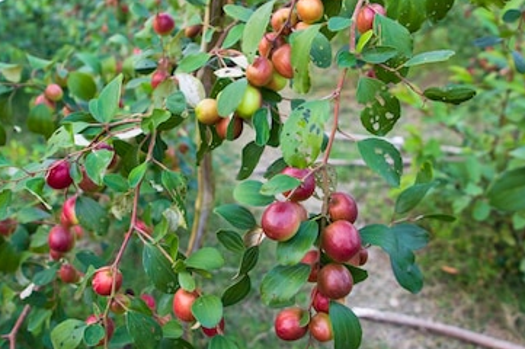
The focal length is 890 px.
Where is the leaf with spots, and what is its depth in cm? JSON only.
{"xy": [304, 133], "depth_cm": 64.8}
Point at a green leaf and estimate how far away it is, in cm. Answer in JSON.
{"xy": [399, 249], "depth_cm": 70.0}
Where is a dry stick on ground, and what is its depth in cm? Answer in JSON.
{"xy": [445, 330], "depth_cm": 158.5}
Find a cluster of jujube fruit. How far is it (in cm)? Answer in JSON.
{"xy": [279, 32], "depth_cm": 73.3}
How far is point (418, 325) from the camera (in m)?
1.604
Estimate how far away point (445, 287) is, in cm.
176.1
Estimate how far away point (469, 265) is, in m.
1.741
